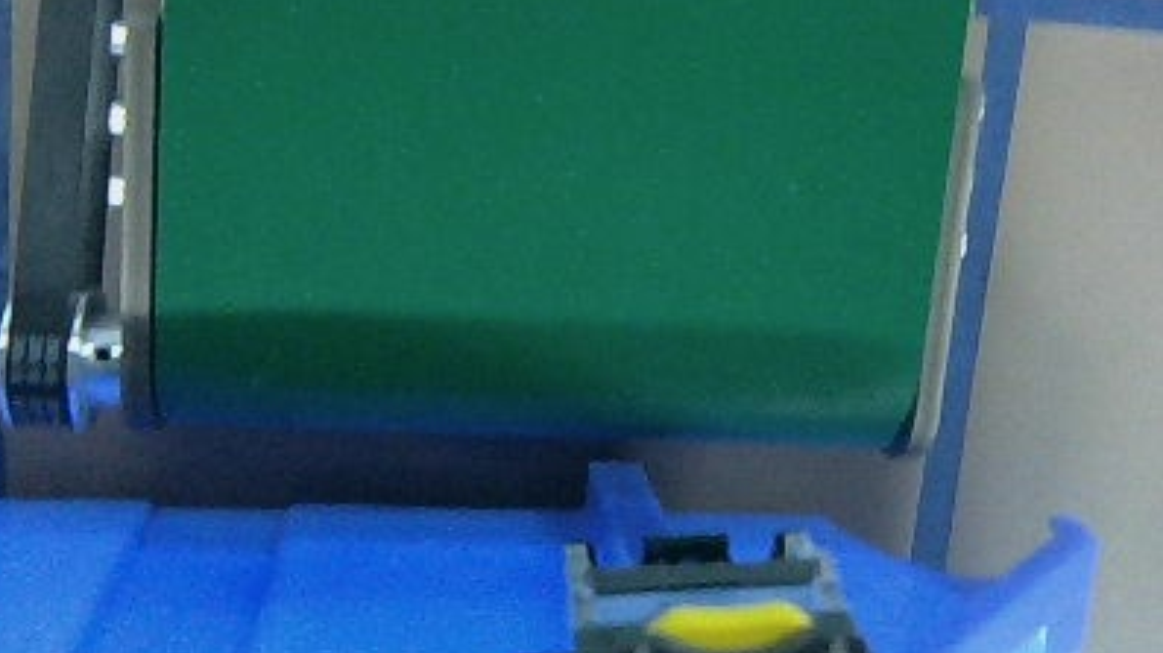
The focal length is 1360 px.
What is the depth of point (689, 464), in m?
0.34
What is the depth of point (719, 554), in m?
0.16
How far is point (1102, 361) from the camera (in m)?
0.35
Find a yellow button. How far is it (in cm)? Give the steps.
Location: (766, 625)
Edge pixels: (652, 634), (812, 624)
Apparent size = √((812 - 652)² + (634 - 624)²) = 160 px
Physical size ≈ 1.6 cm
Depth = focal length × physical size / apparent size = 1360 × 1.6 / 160 = 13.6 cm
